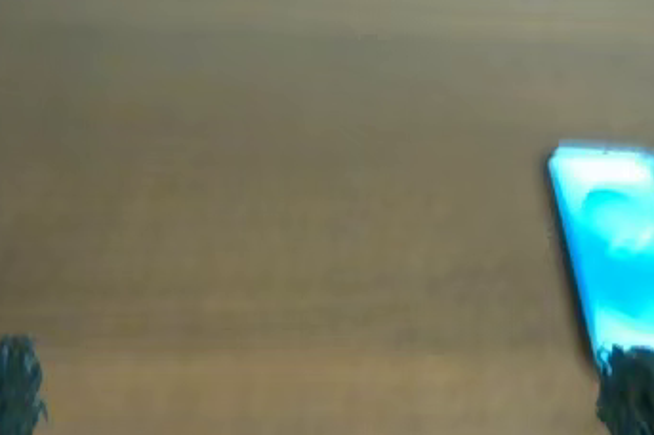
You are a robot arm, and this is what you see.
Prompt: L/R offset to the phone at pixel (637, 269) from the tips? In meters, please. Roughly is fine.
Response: Roughly 0.18 m right.

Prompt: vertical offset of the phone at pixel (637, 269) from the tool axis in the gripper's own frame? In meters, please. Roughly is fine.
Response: It's 0.15 m down in the gripper's frame.

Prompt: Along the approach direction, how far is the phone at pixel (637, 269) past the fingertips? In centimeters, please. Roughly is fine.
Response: 23 cm ahead.

